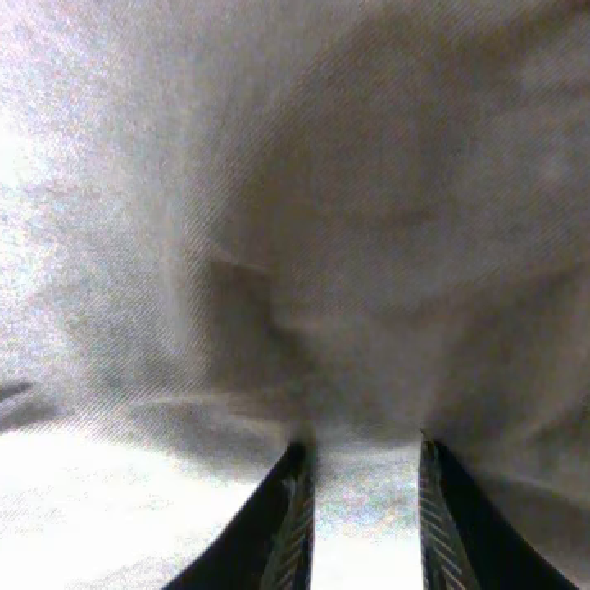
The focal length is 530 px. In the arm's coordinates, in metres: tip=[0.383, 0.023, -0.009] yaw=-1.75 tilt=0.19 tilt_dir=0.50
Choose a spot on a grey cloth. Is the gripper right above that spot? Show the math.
Grey cloth: at (243, 223)
Going straight down, the gripper lands at: (364, 480)
Offset right in the image ≈ -0.019 m
Offset up in the image ≈ 0.047 m
Image right, in the arm's axes = (cos(yaw), sin(yaw)) = (cos(-1.75), sin(-1.75)) = (-0.178, -0.984)
Image up, in the arm's axes = (-sin(yaw), cos(yaw)) = (0.984, -0.178)
Move = offset right × image right + offset up × image up = -0.019 × (-0.178, -0.984) + 0.047 × (0.984, -0.178) = (0.050, 0.010) m
Goal = tip + move = (0.383, 0.023) + (0.050, 0.010) = (0.433, 0.033) m
Distance to move = √(0.050² + 0.010²) = 0.051 m
Lined up (within 0.02 m)? 0.051 ≥ 0.02, so no
